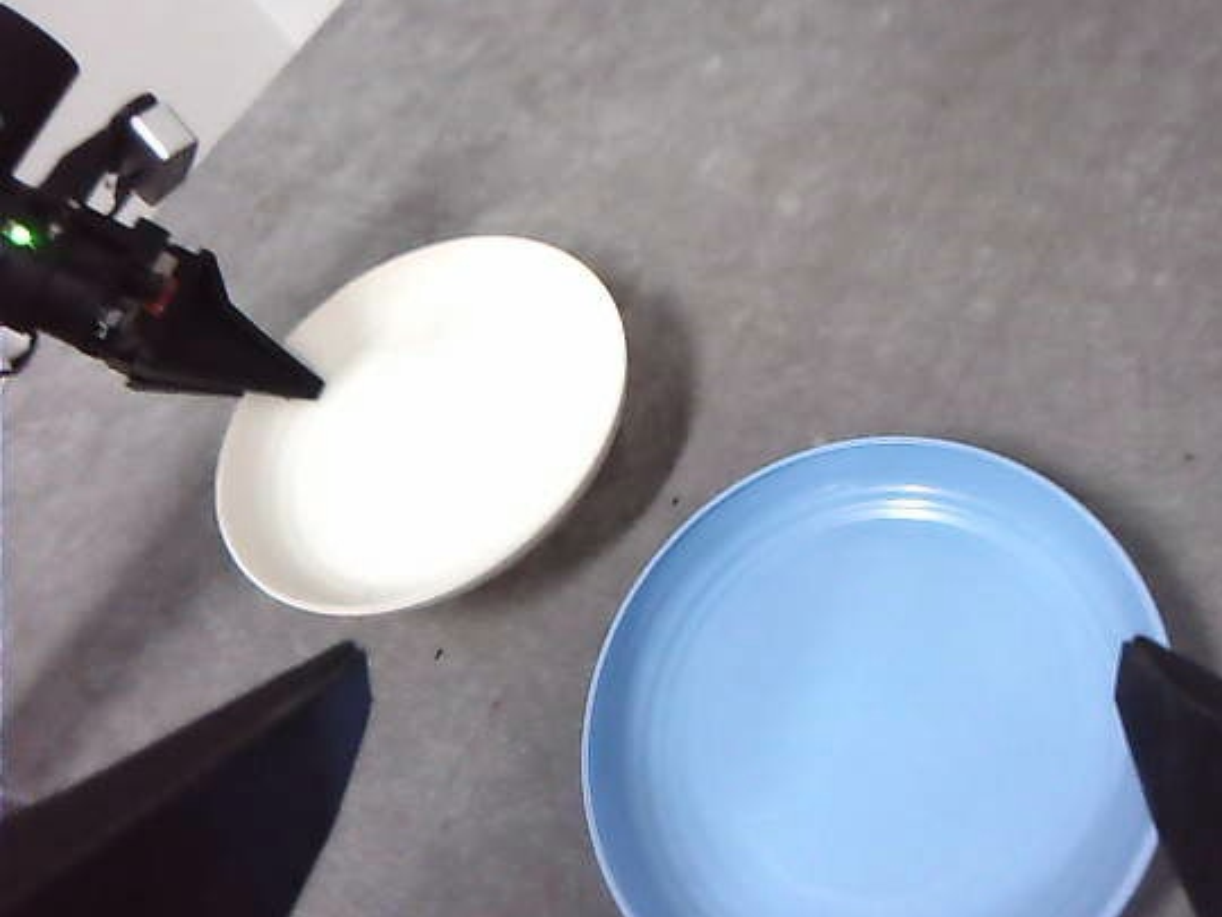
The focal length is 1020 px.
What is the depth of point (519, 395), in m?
0.485
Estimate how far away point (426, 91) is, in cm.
69.9
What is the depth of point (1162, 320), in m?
0.393
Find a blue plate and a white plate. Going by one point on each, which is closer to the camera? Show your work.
Blue plate: at (856, 764), depth ~ 34.3 cm
White plate: at (469, 361), depth ~ 50.7 cm
Depths: 34.3 < 50.7
Closer: blue plate
